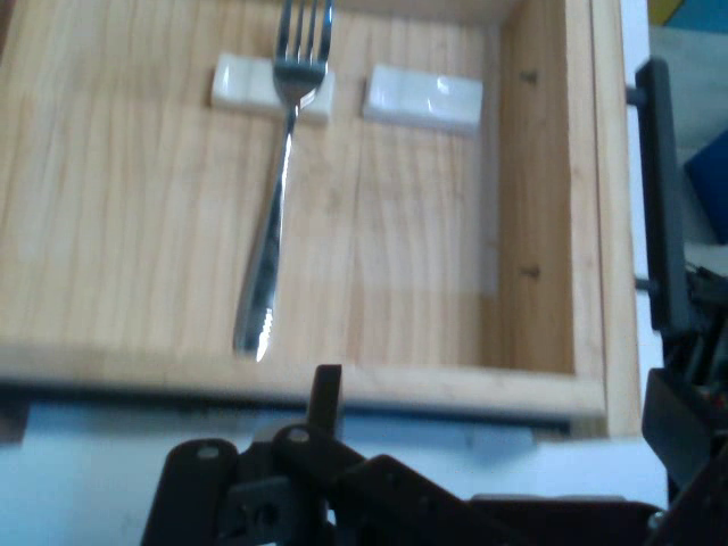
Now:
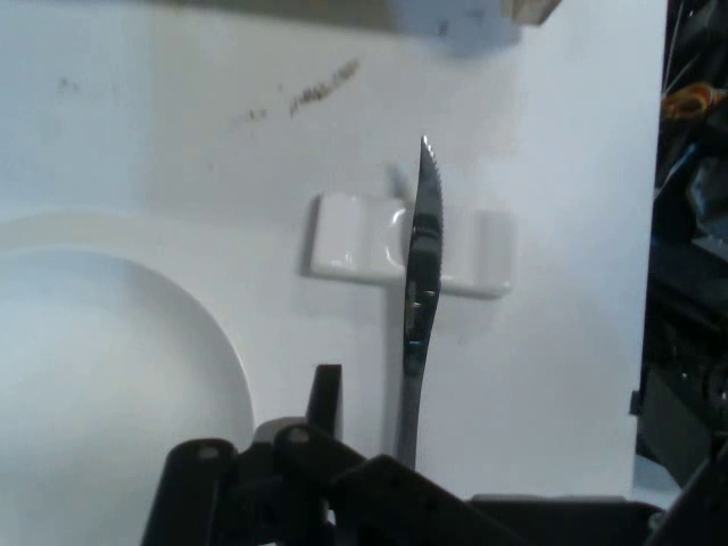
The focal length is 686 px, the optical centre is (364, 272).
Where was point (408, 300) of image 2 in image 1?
out of view
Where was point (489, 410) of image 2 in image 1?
out of view
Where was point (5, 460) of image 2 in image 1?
out of view
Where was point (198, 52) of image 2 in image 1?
hidden
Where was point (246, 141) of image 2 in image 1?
out of view
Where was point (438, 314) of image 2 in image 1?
out of view
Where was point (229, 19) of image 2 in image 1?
hidden
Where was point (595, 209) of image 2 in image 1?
out of view
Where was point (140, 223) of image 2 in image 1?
out of view
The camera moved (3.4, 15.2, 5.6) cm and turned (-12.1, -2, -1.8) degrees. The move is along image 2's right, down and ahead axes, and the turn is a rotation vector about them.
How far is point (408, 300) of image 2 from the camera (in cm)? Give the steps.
Match in image 1: out of view, so can't triangulate
Estimated depth ~ 33.3 cm
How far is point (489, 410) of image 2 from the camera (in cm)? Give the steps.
Match in image 1: out of view, so can't triangulate
Estimated depth ~ 35.2 cm
